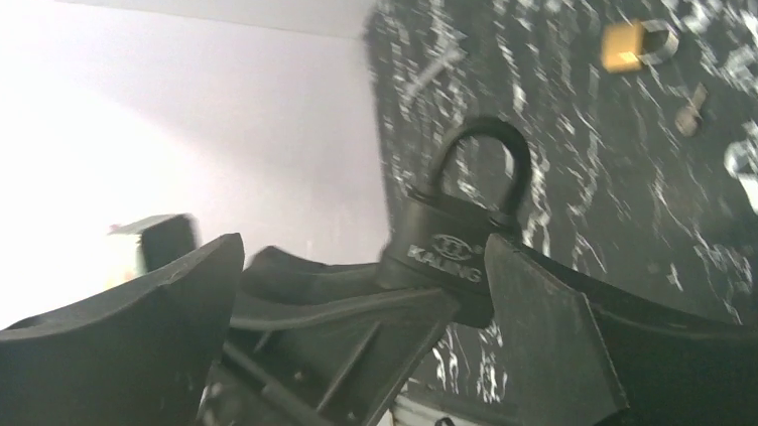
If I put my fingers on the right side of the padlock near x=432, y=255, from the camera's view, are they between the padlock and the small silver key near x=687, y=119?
yes

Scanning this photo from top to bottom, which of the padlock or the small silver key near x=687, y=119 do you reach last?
the padlock

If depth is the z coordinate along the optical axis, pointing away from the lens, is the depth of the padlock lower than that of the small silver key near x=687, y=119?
yes

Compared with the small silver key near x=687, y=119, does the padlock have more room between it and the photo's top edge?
yes

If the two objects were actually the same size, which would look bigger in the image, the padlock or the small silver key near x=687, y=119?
the padlock

